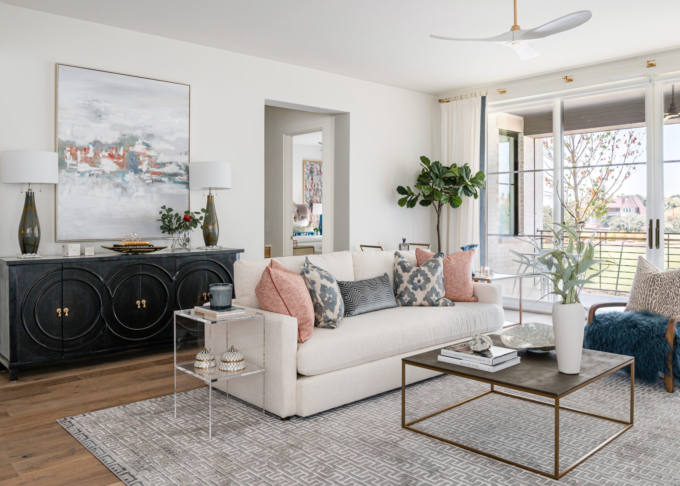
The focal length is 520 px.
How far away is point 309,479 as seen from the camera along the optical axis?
2.25 m

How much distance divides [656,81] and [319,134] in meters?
5.24

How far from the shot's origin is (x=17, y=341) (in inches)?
143

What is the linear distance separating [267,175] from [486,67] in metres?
3.31

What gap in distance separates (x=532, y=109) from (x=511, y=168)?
76 cm

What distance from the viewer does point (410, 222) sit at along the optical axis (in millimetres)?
7176

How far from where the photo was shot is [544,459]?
2.43 metres

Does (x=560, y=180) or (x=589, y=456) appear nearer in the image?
(x=589, y=456)

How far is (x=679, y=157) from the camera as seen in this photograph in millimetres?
5332

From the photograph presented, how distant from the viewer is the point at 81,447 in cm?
258

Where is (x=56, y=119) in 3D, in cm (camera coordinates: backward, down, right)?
(-420, -100, -228)

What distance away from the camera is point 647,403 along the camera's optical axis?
321 cm

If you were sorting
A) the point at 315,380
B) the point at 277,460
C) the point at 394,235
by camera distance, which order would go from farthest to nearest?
1. the point at 394,235
2. the point at 315,380
3. the point at 277,460

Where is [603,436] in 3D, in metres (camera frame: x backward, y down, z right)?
(-2.68, 1.00, 1.36)

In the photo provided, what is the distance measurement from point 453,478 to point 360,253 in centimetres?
211

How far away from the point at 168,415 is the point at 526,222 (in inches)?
197

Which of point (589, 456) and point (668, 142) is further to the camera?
point (668, 142)

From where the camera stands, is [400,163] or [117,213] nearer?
[117,213]

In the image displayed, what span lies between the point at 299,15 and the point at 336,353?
2.84m

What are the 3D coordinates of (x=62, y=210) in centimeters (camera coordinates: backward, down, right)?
(-424, -26, -226)

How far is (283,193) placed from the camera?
23.9 feet

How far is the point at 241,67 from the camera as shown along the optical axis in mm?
5355

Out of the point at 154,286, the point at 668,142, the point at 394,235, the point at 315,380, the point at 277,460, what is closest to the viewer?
the point at 277,460
